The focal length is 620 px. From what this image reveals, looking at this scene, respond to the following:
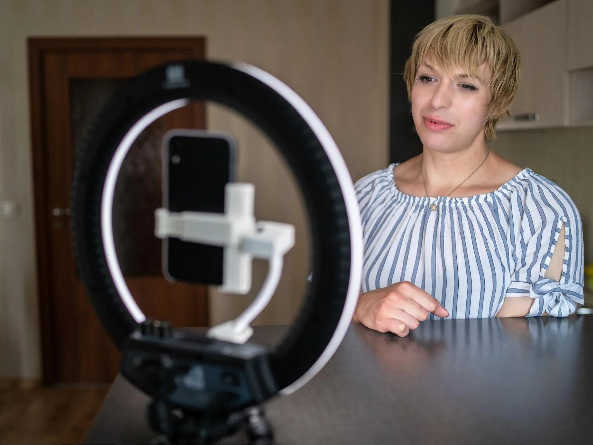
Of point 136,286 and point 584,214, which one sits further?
point 136,286

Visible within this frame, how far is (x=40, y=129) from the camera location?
3.58m

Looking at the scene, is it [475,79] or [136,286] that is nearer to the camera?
[475,79]

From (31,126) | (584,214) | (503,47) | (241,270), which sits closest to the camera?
(241,270)

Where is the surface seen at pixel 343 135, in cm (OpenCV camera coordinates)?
(29, -53, 379)

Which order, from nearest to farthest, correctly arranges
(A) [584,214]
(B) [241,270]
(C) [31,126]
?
(B) [241,270] → (A) [584,214] → (C) [31,126]

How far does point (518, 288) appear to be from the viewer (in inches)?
49.6

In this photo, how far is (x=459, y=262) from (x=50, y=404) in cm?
293

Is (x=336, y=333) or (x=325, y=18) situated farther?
(x=325, y=18)

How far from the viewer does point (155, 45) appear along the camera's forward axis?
11.8ft

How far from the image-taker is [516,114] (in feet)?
8.91

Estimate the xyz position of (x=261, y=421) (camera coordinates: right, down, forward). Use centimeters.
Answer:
(-3, 19, 59)

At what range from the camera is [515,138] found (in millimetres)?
3155

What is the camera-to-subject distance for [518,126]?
2.67 meters

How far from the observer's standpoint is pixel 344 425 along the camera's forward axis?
616 millimetres

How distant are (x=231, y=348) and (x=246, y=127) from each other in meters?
3.30

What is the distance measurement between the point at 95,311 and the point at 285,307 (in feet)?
10.8

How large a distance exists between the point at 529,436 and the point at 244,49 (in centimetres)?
335

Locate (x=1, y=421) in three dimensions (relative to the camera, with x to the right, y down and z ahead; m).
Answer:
(-1.56, 1.05, 3.26)

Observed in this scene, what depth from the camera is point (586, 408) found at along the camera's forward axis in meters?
0.66

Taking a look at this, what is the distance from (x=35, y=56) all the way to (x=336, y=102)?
5.83 feet

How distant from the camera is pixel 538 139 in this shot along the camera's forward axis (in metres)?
2.95

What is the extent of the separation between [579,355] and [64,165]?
11.0 feet
